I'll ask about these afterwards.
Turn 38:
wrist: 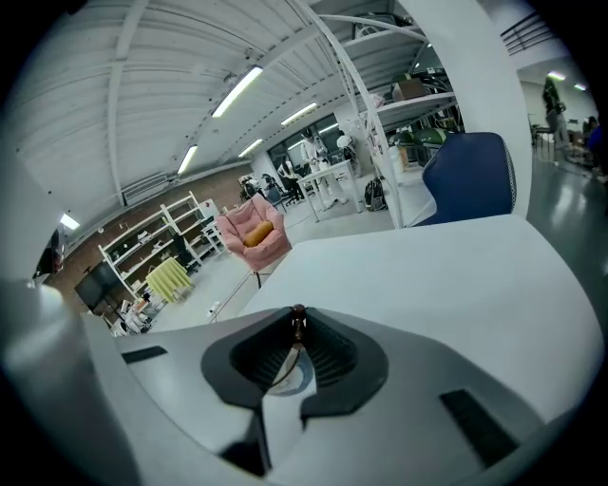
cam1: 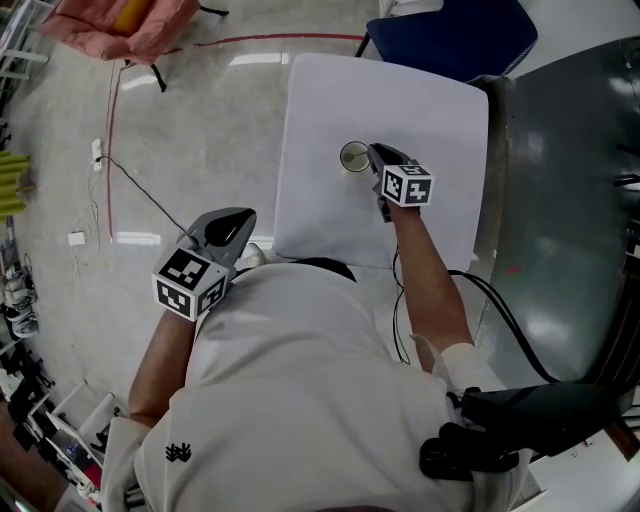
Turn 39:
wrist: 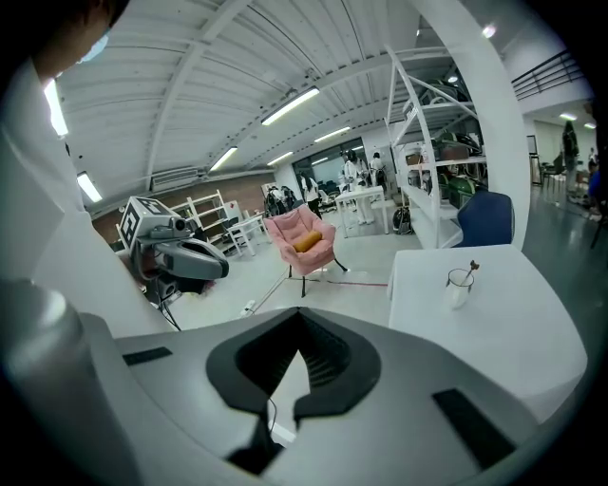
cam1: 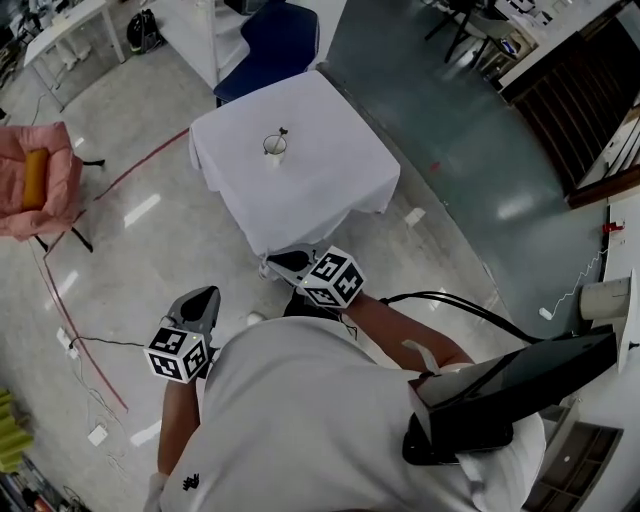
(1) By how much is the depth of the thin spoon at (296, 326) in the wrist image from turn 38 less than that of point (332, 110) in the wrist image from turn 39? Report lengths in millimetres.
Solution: 2870 millimeters
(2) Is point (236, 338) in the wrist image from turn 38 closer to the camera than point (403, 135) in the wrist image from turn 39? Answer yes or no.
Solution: yes
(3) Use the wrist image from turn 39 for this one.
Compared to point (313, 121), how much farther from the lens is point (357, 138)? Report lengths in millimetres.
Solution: 1021 millimeters
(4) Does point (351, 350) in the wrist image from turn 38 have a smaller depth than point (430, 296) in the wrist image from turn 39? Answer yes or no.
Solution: yes
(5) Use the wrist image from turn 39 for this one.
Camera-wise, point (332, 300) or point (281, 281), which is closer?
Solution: point (332, 300)
